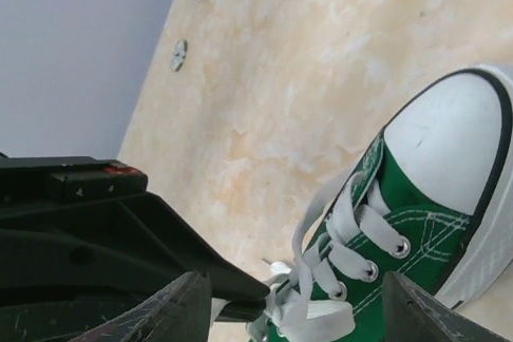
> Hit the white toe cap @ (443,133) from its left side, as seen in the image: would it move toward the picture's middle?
no
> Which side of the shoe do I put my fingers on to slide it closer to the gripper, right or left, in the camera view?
right
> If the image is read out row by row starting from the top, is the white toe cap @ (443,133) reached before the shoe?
yes
